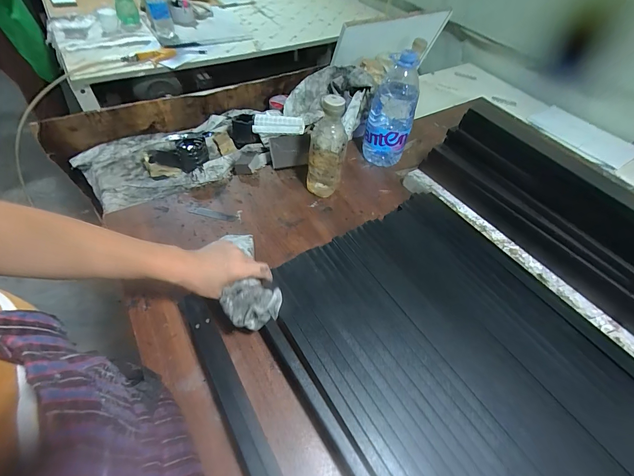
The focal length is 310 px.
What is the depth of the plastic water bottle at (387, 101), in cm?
70.0
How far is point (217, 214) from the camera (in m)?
0.634
